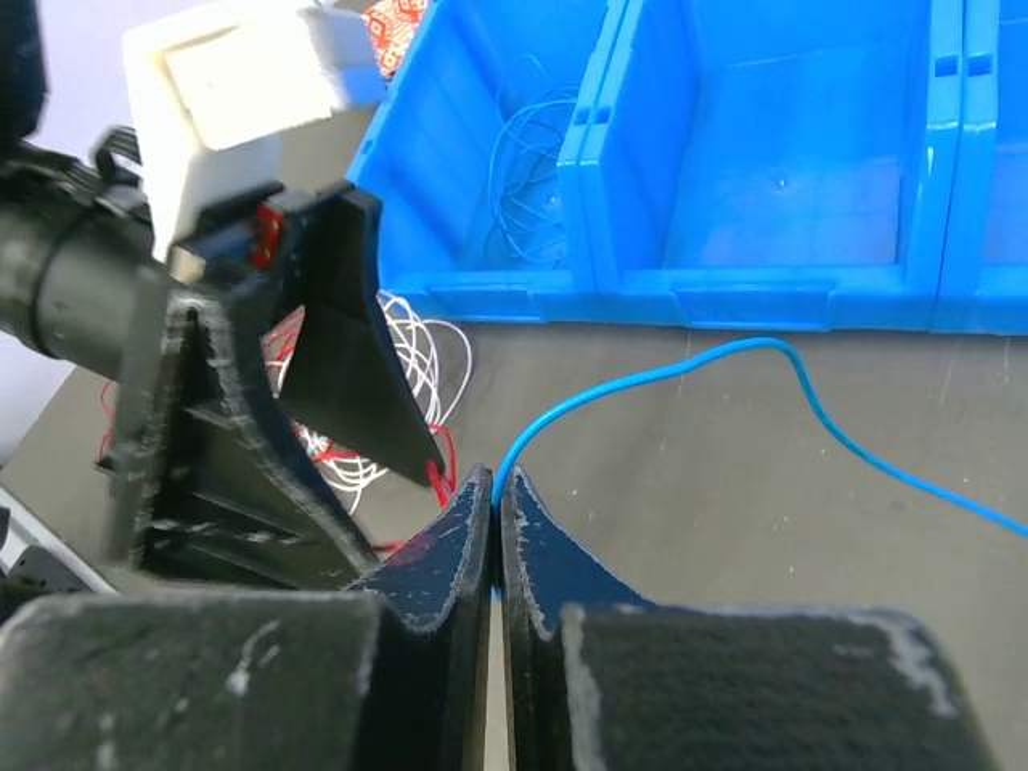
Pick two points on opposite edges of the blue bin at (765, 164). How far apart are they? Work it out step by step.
True span ≈ 15.1 cm
Opposite edges: (577, 164), (954, 164)
Span in the image = 954 − 577 = 377 px
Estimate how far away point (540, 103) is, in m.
0.497
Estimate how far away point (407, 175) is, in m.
0.406
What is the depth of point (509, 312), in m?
0.381
